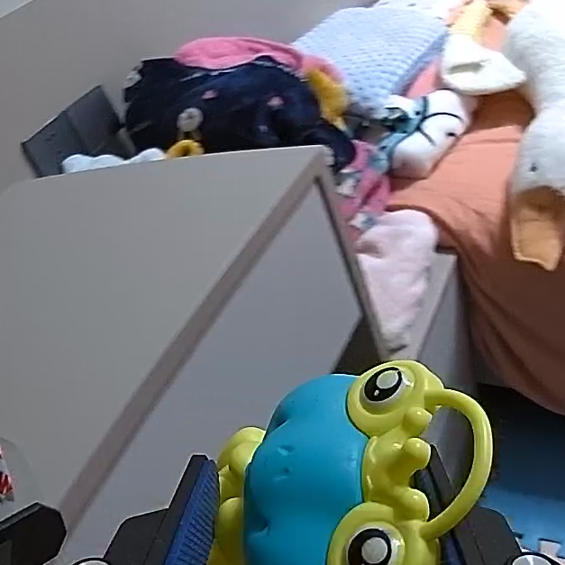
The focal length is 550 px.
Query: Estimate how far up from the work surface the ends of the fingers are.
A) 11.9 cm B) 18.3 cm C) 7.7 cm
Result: C
